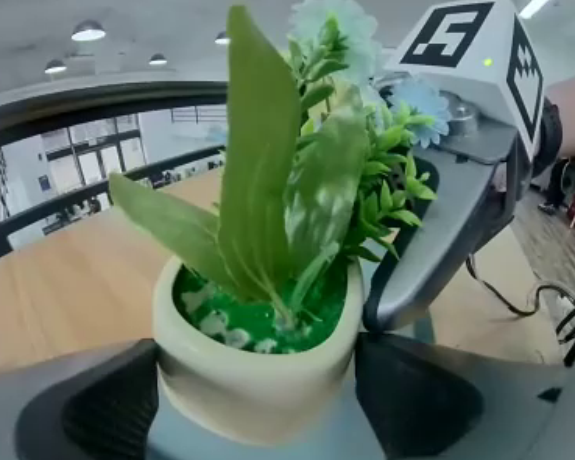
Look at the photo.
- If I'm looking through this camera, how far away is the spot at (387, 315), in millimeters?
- I'd estimate 86 mm.
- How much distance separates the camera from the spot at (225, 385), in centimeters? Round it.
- The depth is 6 cm.
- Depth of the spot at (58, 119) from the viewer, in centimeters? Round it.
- 33 cm from the camera.
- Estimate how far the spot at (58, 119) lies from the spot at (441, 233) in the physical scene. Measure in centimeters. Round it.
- Best guess: 63 cm.
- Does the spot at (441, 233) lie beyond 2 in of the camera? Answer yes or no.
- Yes
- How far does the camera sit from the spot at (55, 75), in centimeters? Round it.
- Close to 333 cm.
